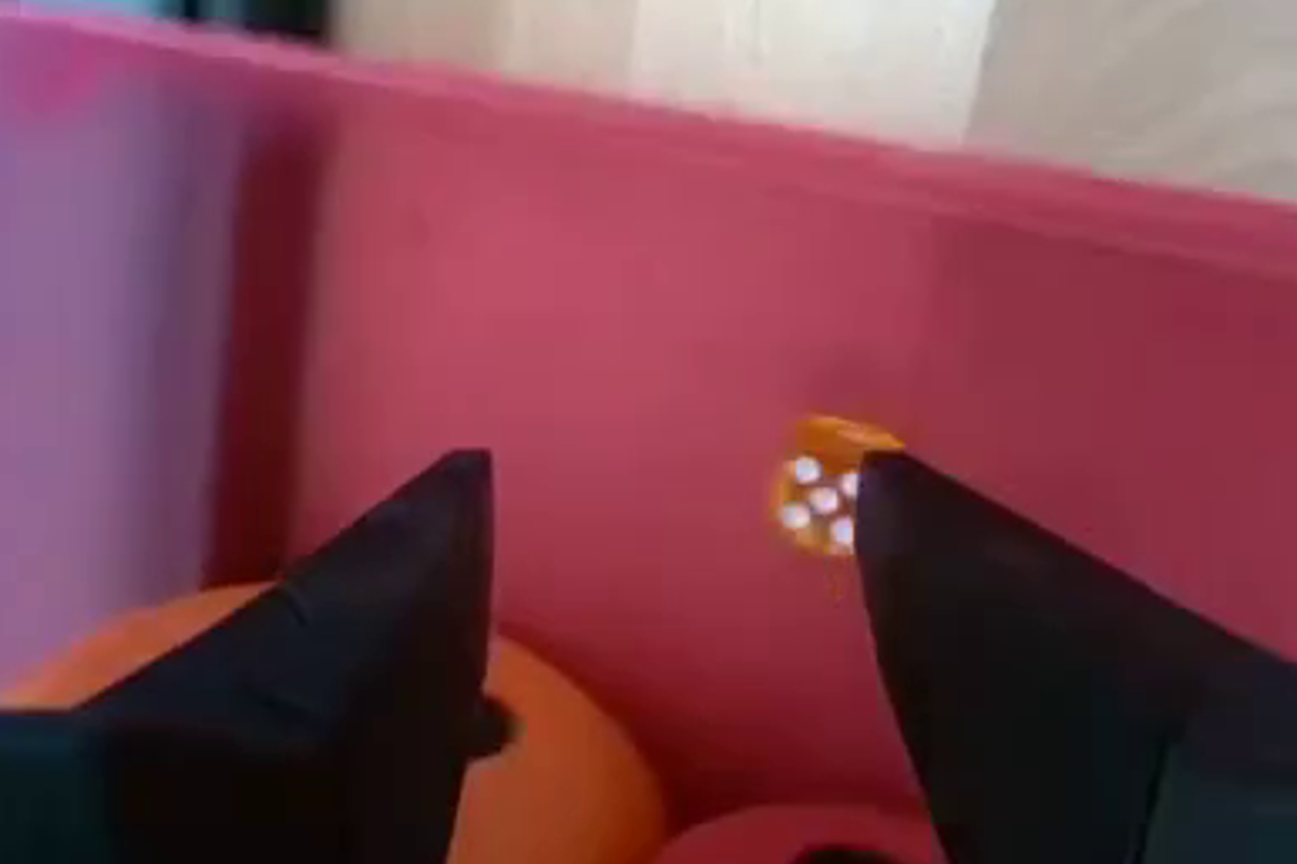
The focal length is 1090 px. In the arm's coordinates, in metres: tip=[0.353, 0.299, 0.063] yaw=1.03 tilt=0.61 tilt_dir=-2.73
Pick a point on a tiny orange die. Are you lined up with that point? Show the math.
Tiny orange die: pixel (821, 492)
Going straight down, the gripper lands at: (806, 443)
Error right in the image ≈ 0.002 m
Error up in the image ≈ -0.007 m
Image right, in the arm's axes = (cos(yaw), sin(yaw)) = (cos(1.03), sin(1.03)) = (0.515, 0.857)
Image up, in the arm's axes = (-sin(yaw), cos(yaw)) = (-0.857, 0.515)
Move = error right × image right + error up × image up = 0.002 × (0.515, 0.857) + (-0.007) × (-0.857, 0.515) = (0.007, -0.002) m
Target = tip + move = (0.353, 0.299) + (0.007, -0.002) = (0.360, 0.297) m
Distance to move = √(0.007² + (-0.002)²) = 0.007 m
Lined up (within 0.02 m)? 0.007 < 0.02, so yes
